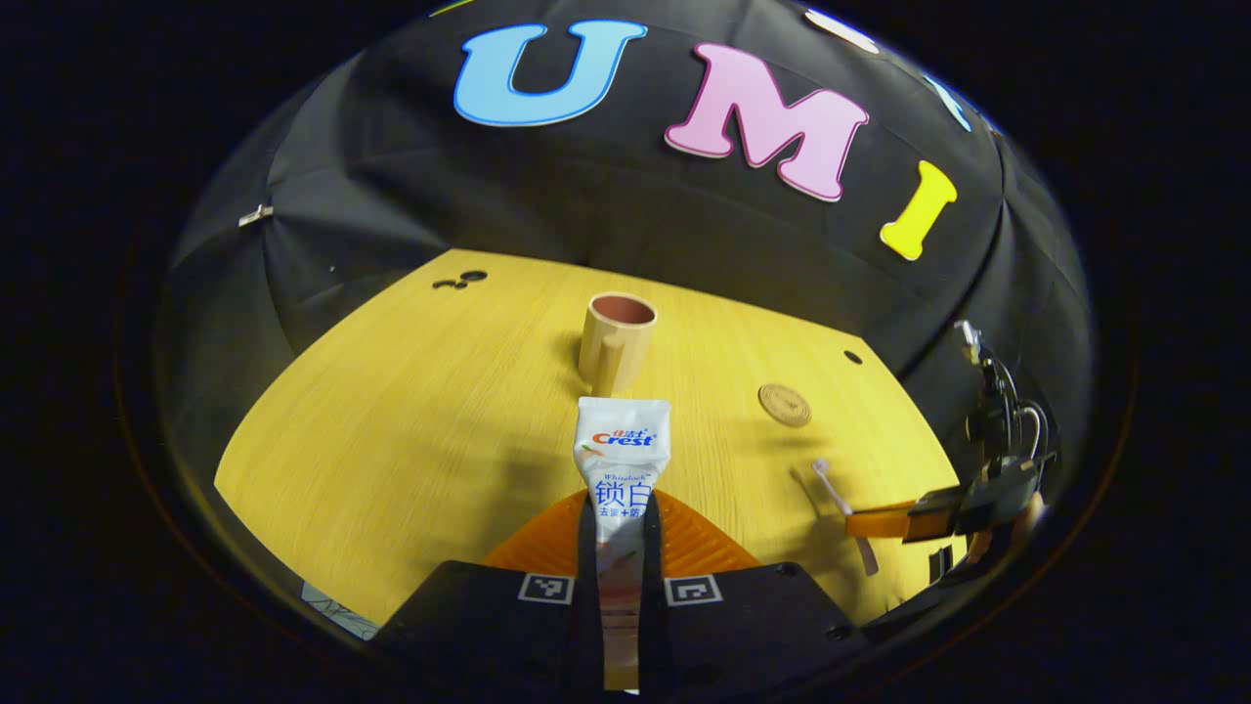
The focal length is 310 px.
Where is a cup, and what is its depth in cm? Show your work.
Location: (619, 326)
Endpoints: (582, 339), (646, 350)
Apparent span = √((646 − 582)² + (350 − 339)²) = 65 px
True span ≈ 7.0 cm
Depth = focal length × true span ÷ apparent span = 310 × 7.0 ÷ 65 = 33.4 cm
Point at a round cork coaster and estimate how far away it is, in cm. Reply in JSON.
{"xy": [784, 402], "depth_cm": 40.2}
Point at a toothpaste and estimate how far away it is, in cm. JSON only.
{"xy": [623, 426], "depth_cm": 14.5}
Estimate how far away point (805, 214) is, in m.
0.466
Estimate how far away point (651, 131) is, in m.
0.394
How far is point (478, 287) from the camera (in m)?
0.501
